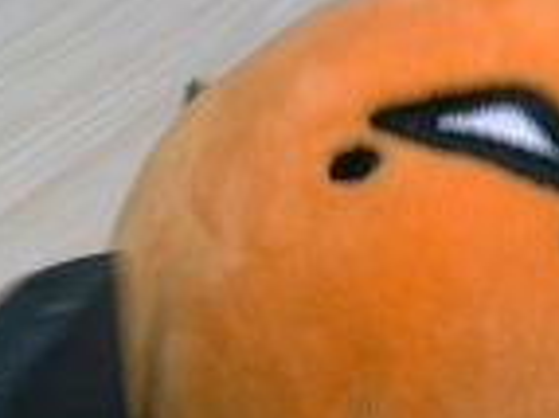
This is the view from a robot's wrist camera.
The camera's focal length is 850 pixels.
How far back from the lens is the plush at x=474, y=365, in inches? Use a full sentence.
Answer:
The plush at x=474, y=365 lies at roughly 3.0 in from the camera.
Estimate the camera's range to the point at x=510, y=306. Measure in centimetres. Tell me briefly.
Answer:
The point at x=510, y=306 sits 7.9 cm from the camera.
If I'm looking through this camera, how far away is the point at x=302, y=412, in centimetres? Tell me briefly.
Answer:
The point at x=302, y=412 sits 7.9 cm from the camera.
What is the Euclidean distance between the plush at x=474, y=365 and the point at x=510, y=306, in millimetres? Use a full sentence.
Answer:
A straight line from the plush at x=474, y=365 to the point at x=510, y=306 would be 7 mm long.
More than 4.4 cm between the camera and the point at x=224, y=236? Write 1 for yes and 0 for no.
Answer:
1
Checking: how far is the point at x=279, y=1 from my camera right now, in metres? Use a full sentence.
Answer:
Seen from the camera, the point at x=279, y=1 lies at a depth of 0.319 m.
